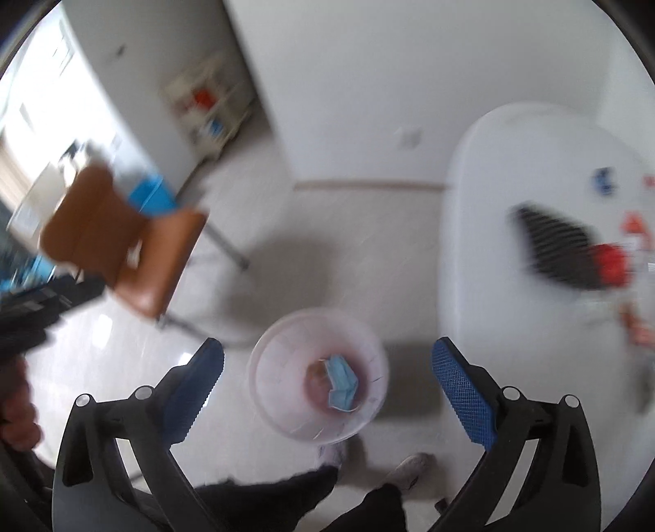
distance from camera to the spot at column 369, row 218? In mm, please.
1253 mm
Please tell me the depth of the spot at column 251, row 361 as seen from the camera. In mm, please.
447 mm
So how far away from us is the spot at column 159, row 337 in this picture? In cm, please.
113.6 cm
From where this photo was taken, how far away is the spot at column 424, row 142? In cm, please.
104.0 cm
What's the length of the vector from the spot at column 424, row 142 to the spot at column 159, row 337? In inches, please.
67.4 in
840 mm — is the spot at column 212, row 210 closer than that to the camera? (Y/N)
N
